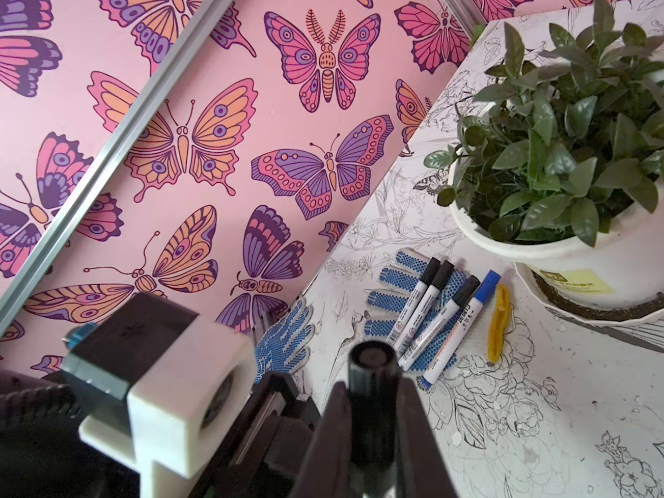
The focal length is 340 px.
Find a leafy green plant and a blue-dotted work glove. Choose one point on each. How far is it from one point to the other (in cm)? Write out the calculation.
Leafy green plant: pixel (584, 128), depth ≈ 19.3 cm
Blue-dotted work glove: pixel (282, 353), depth ≈ 61.6 cm
Offset in the image plane ≈ 40.0 cm
Depth offset = 61.6 - 19.3 = 42.3 cm
Distance = sqrt(offset in the image plane^2 + depth offset^2) = sqrt(40.0^2 + 42.3^2) = 58.2 cm
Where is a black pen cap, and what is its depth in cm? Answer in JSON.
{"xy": [469, 287], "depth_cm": 38.4}
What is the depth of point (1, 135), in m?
0.50
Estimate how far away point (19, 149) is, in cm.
51.0
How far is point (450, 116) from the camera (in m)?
0.61
